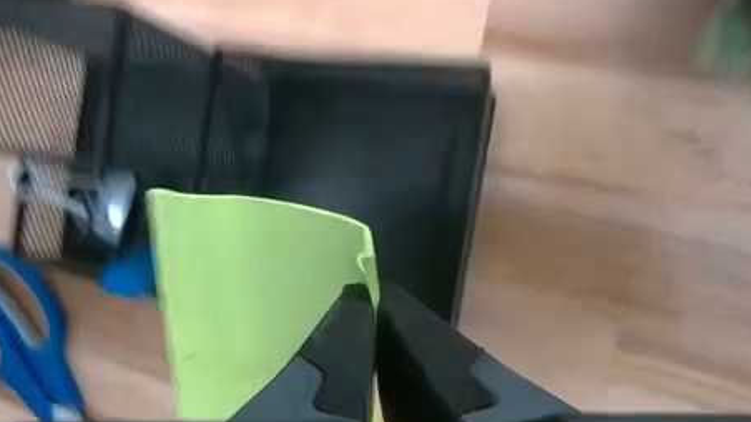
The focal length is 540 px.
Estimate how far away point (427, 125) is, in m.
0.232
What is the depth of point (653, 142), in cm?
20.6
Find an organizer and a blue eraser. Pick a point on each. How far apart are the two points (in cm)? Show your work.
Organizer: at (358, 153), depth ≈ 24.4 cm
Blue eraser: at (128, 279), depth ≈ 21.8 cm
Offset in the image plane ≈ 10.8 cm
Depth offset = 24.4 - 21.8 = 2.6 cm
Distance = sqrt(offset in the image plane^2 + depth offset^2) = sqrt(10.8^2 + 2.6^2) = 11.1 cm
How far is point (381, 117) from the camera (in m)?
0.242
